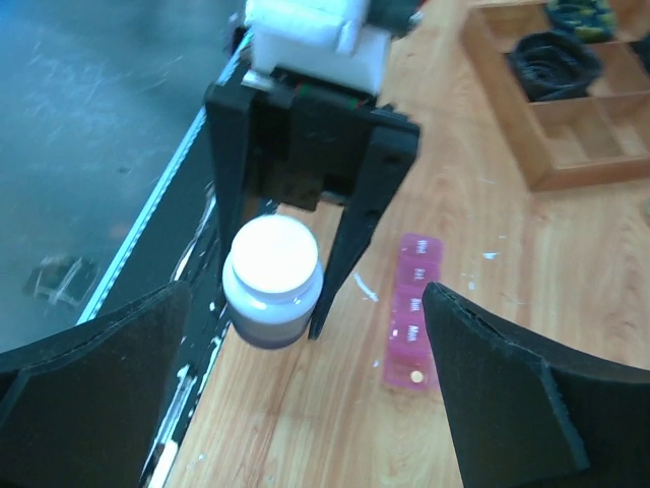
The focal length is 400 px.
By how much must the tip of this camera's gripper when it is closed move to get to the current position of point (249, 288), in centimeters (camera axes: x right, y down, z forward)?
(-2.5, 0.1, 2.1)

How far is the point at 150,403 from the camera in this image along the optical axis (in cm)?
11.9

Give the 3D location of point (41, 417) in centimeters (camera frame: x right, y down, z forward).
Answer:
(-5.2, 3.3, 7.3)

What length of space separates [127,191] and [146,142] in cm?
6.4

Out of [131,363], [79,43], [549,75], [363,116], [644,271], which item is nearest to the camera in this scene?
[131,363]

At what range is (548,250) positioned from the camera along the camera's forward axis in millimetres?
415

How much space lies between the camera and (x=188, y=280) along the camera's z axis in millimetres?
374

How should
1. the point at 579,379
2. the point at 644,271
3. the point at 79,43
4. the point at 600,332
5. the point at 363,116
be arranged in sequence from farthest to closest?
the point at 79,43, the point at 644,271, the point at 600,332, the point at 363,116, the point at 579,379

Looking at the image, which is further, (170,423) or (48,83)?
(48,83)

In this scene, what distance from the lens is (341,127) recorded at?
0.600 feet

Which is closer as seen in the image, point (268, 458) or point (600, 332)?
point (268, 458)

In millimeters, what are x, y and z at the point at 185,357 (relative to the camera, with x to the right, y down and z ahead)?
(-120, 102, 346)

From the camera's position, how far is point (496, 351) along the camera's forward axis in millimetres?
89

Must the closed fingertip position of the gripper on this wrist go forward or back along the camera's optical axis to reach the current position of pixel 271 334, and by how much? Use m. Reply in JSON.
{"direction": "forward", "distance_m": 0.049}

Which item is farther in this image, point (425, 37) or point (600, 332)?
point (425, 37)

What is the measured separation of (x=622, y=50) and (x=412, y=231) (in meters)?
0.370

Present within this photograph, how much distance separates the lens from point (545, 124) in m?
0.471

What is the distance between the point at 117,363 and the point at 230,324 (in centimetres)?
26.9

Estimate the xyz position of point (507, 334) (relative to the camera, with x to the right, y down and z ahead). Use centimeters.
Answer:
(4.4, 2.2, 9.4)

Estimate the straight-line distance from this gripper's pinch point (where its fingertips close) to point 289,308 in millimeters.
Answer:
34

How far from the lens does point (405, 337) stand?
1.130 feet

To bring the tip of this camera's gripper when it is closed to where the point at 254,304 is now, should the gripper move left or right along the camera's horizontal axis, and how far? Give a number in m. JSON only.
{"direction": "left", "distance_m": 0.024}

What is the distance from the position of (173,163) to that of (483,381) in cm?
40.4

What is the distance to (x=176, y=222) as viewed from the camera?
0.397 m

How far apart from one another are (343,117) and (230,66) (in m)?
0.375

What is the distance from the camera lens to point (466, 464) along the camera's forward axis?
108 mm

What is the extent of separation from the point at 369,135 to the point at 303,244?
5.9cm
